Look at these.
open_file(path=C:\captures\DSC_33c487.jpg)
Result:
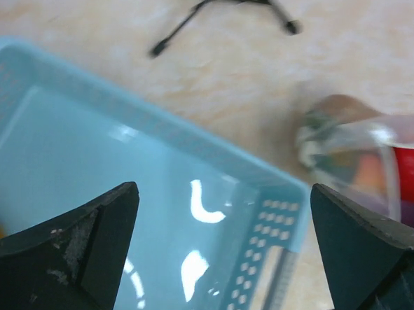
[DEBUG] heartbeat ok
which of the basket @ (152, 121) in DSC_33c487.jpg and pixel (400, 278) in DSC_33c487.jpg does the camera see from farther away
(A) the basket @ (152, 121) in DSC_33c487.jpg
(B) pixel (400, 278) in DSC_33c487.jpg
(A) the basket @ (152, 121) in DSC_33c487.jpg

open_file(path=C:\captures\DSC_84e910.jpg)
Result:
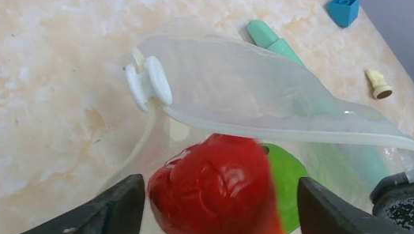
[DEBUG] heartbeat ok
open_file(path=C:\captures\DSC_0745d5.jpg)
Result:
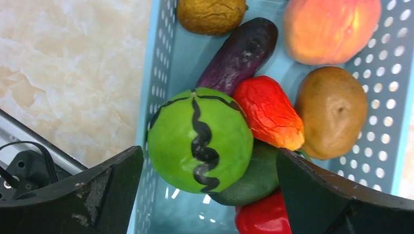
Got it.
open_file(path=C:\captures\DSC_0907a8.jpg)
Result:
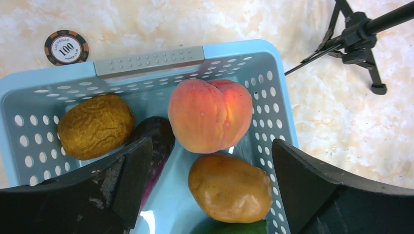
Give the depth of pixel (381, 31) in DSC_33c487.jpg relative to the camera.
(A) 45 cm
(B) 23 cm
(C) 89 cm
(A) 45 cm

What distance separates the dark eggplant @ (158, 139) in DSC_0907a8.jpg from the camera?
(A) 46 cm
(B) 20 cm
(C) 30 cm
(B) 20 cm

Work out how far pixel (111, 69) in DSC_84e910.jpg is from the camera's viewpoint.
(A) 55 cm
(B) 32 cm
(B) 32 cm

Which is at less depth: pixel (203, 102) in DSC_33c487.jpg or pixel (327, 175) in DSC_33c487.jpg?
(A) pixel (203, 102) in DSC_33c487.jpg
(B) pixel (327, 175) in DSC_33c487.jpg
(B) pixel (327, 175) in DSC_33c487.jpg

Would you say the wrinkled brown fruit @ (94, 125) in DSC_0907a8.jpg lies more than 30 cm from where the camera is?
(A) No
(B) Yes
(A) No

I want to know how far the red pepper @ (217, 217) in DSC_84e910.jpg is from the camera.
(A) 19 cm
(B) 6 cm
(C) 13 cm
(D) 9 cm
(C) 13 cm

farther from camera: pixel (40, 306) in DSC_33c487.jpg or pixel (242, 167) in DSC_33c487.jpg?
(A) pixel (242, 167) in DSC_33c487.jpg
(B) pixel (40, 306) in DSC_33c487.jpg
(A) pixel (242, 167) in DSC_33c487.jpg

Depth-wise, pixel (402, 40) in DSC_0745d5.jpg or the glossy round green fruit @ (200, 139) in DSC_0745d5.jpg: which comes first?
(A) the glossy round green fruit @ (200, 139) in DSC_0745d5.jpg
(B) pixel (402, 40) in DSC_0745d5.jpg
(A) the glossy round green fruit @ (200, 139) in DSC_0745d5.jpg

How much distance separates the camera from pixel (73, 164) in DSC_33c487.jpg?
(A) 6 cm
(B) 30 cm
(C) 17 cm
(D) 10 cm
(B) 30 cm

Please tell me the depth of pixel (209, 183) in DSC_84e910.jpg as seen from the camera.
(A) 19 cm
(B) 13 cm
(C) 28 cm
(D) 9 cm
(B) 13 cm

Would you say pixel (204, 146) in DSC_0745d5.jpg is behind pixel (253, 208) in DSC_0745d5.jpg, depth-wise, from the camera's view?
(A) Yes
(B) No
(B) No

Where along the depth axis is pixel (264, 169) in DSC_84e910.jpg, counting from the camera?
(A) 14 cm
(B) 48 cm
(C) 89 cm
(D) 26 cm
(A) 14 cm

